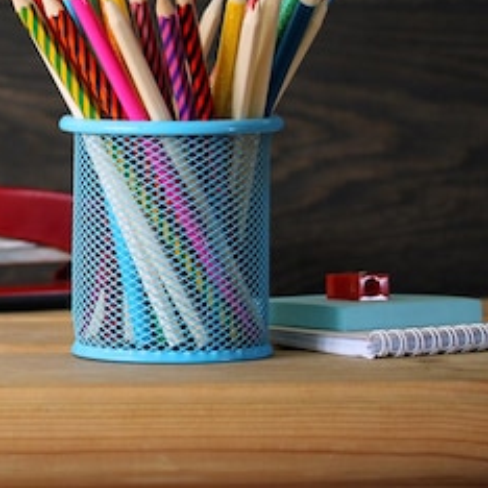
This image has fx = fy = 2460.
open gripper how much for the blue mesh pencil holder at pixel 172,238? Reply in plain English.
The blue mesh pencil holder at pixel 172,238 is roughly 9.8 cm across.
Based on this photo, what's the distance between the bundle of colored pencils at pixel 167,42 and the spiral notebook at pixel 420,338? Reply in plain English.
From the bundle of colored pencils at pixel 167,42 to the spiral notebook at pixel 420,338 it is 16.5 cm.
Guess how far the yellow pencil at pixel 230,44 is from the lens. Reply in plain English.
Along the camera's viewing axis, the yellow pencil at pixel 230,44 is 102.0 cm out.
